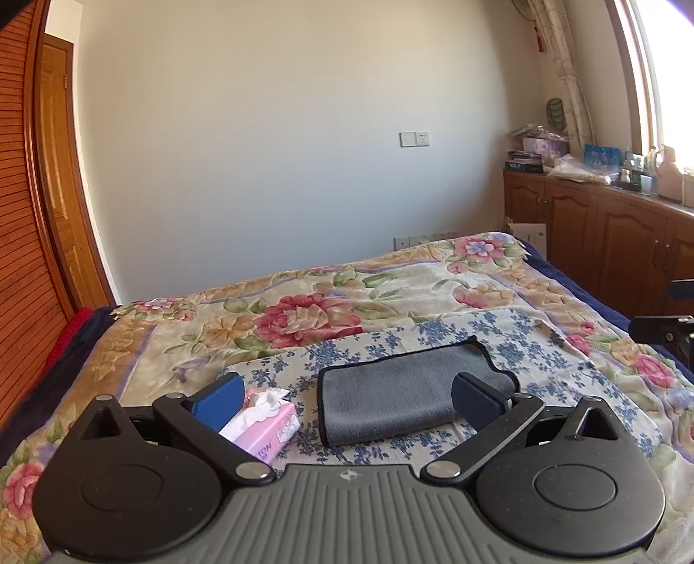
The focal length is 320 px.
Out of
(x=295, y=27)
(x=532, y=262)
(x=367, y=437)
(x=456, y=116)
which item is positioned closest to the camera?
(x=367, y=437)

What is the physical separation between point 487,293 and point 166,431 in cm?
80.0

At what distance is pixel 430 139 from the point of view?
1.564m

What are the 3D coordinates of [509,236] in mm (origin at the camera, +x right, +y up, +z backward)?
(566, 228, -1042)

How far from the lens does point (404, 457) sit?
0.365 m

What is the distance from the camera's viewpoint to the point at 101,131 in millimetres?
1198

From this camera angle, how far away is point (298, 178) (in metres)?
1.555

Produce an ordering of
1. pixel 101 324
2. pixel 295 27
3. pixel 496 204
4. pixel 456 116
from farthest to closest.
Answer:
1. pixel 496 204
2. pixel 456 116
3. pixel 295 27
4. pixel 101 324

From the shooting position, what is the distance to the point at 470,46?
52.49 inches

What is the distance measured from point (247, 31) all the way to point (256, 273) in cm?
135.2

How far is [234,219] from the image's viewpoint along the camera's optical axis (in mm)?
1586

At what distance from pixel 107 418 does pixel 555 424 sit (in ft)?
0.456

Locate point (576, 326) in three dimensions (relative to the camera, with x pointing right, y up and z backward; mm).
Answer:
(495, -58, -582)

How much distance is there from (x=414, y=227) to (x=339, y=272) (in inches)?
36.55

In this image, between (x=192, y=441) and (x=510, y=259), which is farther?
(x=510, y=259)

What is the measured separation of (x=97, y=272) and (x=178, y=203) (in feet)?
2.083

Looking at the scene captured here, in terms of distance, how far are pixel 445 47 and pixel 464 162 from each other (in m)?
0.713

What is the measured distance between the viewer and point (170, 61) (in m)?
1.133

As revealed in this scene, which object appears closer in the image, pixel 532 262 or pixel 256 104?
pixel 532 262

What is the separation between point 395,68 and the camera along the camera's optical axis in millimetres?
1370

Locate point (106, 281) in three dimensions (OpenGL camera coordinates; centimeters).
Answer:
(-142.7, 11.0, -149.3)

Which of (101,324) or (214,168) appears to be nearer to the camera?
(101,324)

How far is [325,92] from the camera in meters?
1.387
